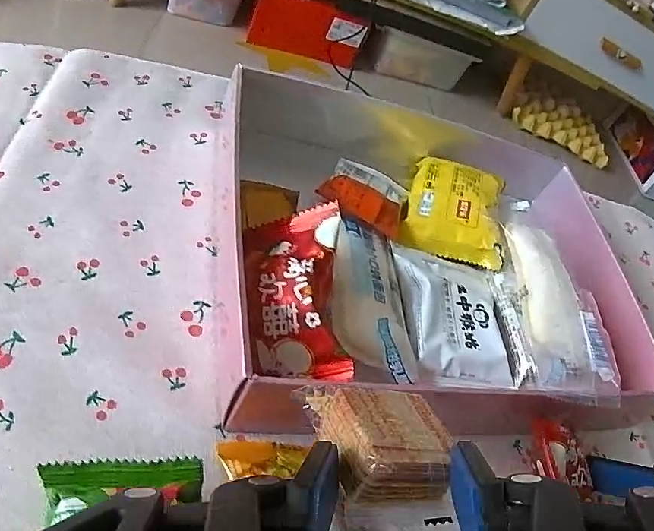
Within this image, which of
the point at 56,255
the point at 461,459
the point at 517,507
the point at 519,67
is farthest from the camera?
the point at 519,67

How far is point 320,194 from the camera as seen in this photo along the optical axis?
0.293m

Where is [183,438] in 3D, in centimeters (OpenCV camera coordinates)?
(-5.7, 6.6, 20.9)

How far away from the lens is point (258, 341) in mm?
223

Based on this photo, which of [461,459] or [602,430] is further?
[602,430]

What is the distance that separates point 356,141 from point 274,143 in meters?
0.053

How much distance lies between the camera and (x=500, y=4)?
3.255 feet

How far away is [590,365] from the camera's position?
0.819ft

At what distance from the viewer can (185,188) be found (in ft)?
0.971

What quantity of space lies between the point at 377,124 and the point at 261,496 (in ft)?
0.932

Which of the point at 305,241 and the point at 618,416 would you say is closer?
the point at 305,241

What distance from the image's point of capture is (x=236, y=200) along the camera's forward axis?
234mm

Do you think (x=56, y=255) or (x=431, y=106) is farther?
(x=431, y=106)

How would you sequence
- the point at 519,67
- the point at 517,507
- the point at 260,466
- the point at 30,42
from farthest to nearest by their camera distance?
the point at 519,67 → the point at 30,42 → the point at 260,466 → the point at 517,507

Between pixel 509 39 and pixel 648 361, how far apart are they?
0.931m

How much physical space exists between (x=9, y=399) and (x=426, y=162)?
0.915ft

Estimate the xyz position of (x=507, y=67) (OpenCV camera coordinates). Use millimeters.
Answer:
(432, -500, 1291)

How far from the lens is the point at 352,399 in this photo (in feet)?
0.490

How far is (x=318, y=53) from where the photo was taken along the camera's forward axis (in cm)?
107.3

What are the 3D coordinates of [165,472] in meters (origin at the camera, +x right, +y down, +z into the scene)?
(-0.054, 0.066, 0.171)

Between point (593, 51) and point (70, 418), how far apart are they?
120.1 centimetres

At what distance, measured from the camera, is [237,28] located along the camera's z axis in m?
1.075

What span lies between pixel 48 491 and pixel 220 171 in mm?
180
